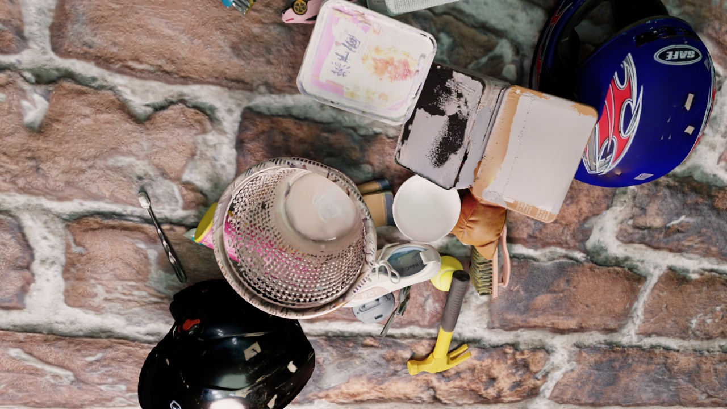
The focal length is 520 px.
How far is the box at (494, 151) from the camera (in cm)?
78.1
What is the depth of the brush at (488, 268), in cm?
99.4
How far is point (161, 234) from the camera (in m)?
0.853
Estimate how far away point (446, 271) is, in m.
0.952
